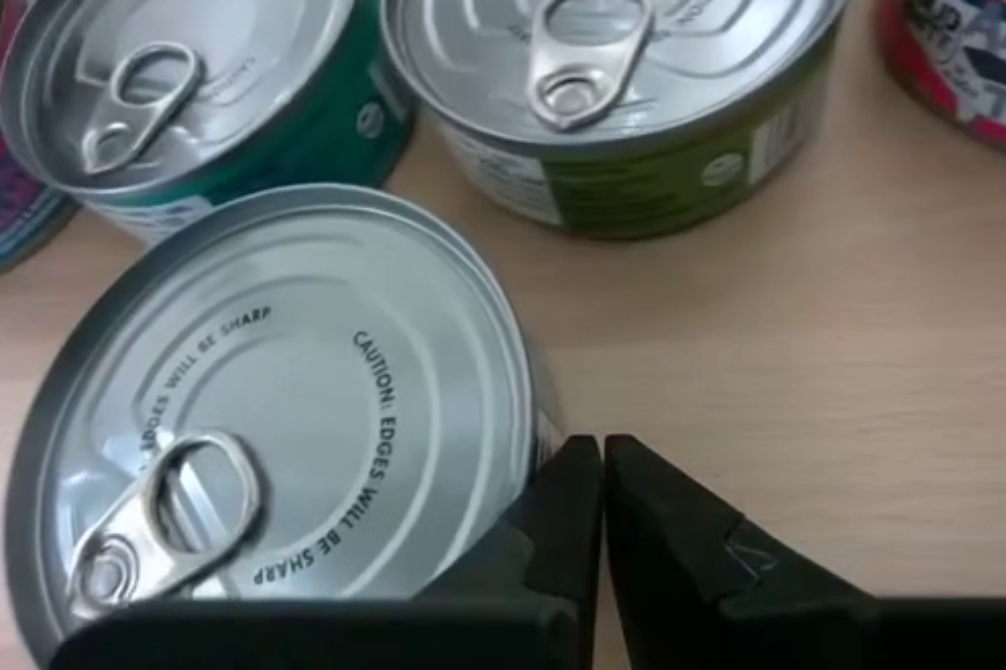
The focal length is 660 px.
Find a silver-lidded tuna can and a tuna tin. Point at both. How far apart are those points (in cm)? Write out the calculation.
Silver-lidded tuna can: pixel (294, 412), depth ≈ 9.8 cm
Tuna tin: pixel (624, 94), depth ≈ 10.5 cm
Gap across the image ≈ 7.1 cm
Depth gap = 10.5 - 9.8 = 0.7 cm
Distance = √(gap across the image² + depth gap²) = √(7.1² + 0.7²) = 7.1 cm
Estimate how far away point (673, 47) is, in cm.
10.6
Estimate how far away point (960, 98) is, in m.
0.119
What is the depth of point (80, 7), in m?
0.145
